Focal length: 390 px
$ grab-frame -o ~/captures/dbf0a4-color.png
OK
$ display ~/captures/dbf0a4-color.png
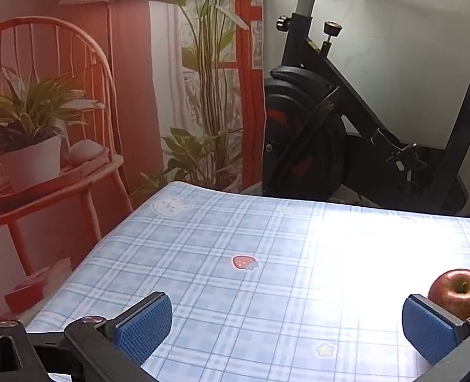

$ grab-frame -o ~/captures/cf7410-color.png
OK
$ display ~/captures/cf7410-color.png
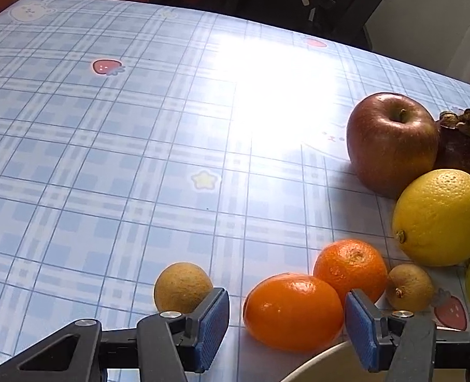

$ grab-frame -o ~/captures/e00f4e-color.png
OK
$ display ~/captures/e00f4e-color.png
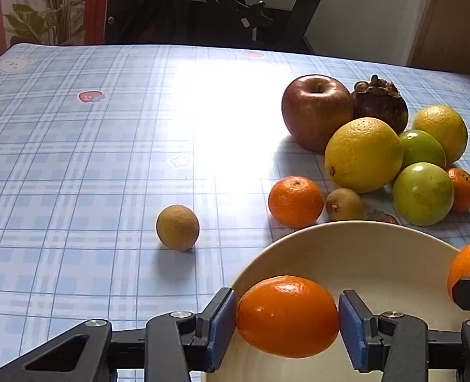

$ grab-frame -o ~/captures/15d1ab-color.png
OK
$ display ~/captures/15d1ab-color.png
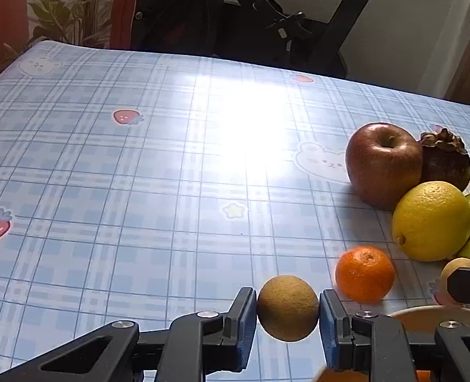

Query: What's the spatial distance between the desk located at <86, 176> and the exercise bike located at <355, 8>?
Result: around 86.4 centimetres
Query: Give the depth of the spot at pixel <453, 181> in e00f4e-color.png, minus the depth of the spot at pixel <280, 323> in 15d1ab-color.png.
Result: 13.7 centimetres
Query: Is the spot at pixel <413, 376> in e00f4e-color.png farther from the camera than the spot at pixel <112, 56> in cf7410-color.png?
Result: no
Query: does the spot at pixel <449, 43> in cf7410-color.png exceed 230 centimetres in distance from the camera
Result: no
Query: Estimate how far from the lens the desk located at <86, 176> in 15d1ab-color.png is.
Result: around 28.2 centimetres
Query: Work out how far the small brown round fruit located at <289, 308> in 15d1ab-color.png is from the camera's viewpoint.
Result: around 13.5 centimetres
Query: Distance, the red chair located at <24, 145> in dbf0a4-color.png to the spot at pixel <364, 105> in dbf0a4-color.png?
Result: around 89.0 centimetres
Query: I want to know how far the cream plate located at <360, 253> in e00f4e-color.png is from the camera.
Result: around 22.8 centimetres
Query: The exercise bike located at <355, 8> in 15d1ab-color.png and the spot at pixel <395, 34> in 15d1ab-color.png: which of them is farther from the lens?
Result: the spot at pixel <395, 34> in 15d1ab-color.png
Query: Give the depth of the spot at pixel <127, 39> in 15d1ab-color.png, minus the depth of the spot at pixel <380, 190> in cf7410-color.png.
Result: 85.3 centimetres
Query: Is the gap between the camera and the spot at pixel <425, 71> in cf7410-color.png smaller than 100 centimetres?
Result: yes
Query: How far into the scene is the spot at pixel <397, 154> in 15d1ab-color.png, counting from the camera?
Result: around 26.2 centimetres
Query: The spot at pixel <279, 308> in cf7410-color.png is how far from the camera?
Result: around 15.1 centimetres
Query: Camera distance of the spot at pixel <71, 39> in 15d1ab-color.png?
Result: around 85.4 centimetres
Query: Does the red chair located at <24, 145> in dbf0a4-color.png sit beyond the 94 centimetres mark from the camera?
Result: no
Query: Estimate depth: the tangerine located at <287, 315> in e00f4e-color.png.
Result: around 13.3 centimetres
